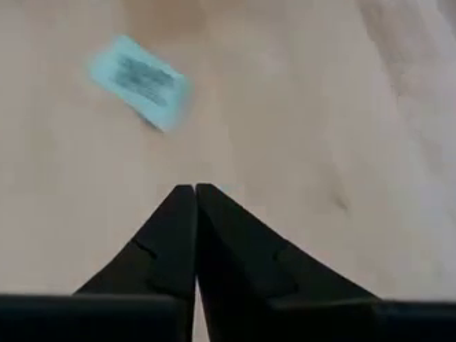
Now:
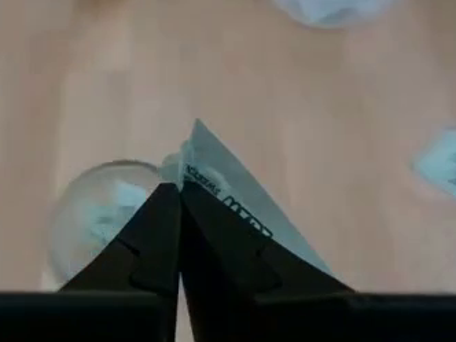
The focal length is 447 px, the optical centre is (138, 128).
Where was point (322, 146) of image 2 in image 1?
[9, 62]
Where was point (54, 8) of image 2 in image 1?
out of view
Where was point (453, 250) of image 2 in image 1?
[109, 141]
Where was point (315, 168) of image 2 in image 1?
[0, 83]
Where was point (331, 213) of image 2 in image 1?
[10, 123]
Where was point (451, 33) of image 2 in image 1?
out of view
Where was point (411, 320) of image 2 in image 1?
on the gripper
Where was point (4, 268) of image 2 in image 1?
out of view
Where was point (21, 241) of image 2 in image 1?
out of view
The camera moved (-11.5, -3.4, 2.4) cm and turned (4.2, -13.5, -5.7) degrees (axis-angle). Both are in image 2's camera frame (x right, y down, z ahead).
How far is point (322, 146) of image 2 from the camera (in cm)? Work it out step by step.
Match in image 1: (9, 62)
Lens distortion: small
Without the rotation = (9, 62) rotated by (-4.2, 13.5, 5.7) degrees = (123, 90)
Parallax in x = 123 - 322 = -199 px
Pixels from centre = 123 - 138 = -15 px
Depth = (focal length * move right - pixels from centre * move ahead) / parallax = (447 * (-11.5) - (-15) * 2.4) / (-199) = (-5140.5 - (-36)) / (-199) = -5104.5 / (-199) = 25.7 cm
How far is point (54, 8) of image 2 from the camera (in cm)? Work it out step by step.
Match in image 1: out of view, so can't triangulate
Depth by eye: about 35.4 cm
